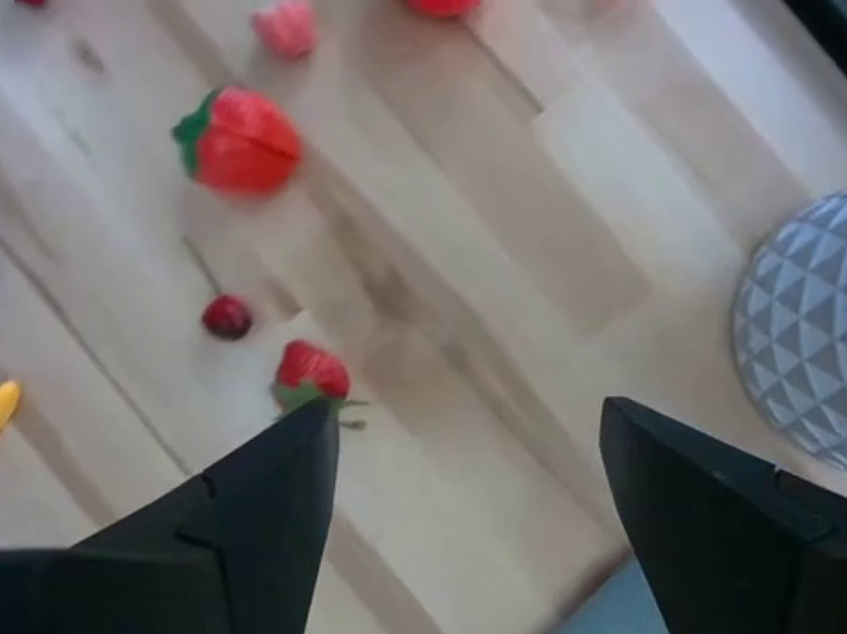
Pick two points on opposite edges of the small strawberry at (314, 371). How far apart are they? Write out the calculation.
Actual span ~ 2.9 cm
Edge pixels: (274, 379), (344, 366)
Apparent span = sqrt((344 - 274)**2 + (379 - 366)**2) = 71 px
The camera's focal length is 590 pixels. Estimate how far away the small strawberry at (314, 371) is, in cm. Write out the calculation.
Distance = focal length * actual span / apparent span = 590 * 2.9 / 71 = 24.1 cm
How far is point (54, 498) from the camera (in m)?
0.258
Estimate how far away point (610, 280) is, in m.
0.273
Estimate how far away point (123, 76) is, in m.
0.269
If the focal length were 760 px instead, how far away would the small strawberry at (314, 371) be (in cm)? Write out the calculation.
Distance = focal length * actual span / apparent span = 760 * 2.9 / 71 = 31.0 cm
